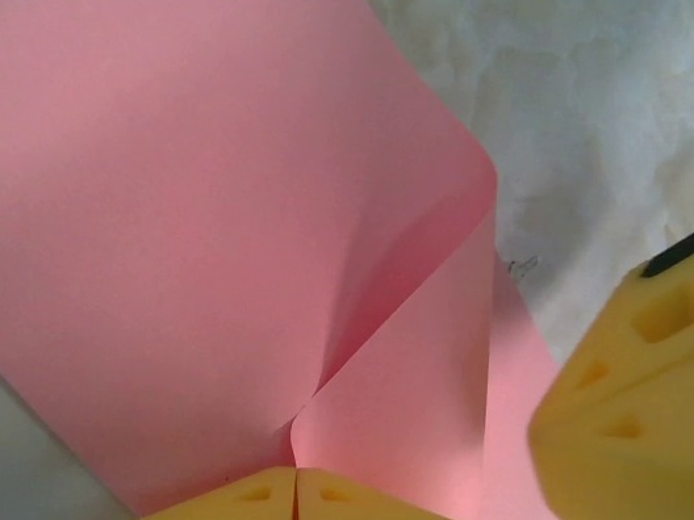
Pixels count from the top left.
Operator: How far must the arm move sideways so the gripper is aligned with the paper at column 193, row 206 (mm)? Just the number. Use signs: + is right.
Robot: -18
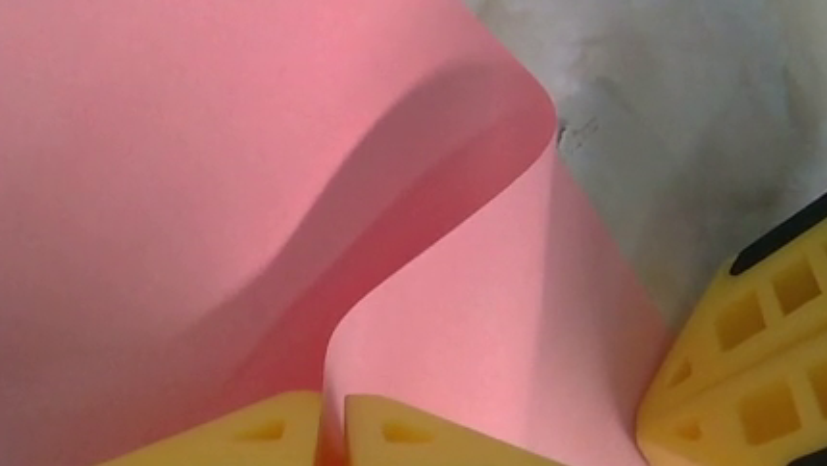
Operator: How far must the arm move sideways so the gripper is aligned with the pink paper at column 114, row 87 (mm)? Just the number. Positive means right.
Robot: -29
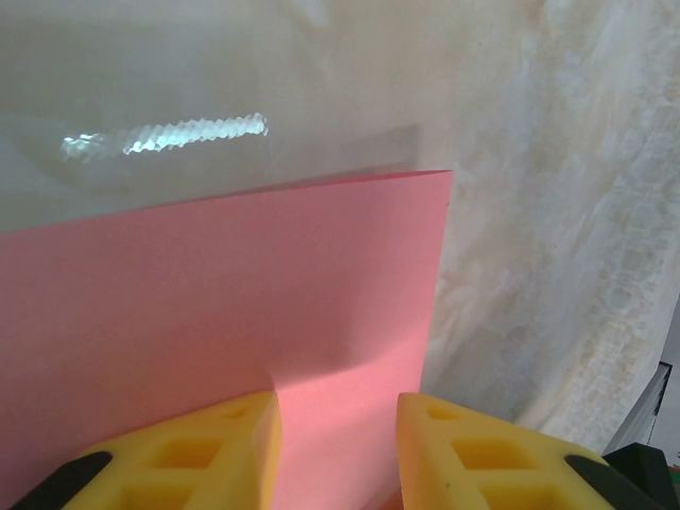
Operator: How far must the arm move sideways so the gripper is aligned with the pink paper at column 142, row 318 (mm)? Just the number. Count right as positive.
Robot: -31
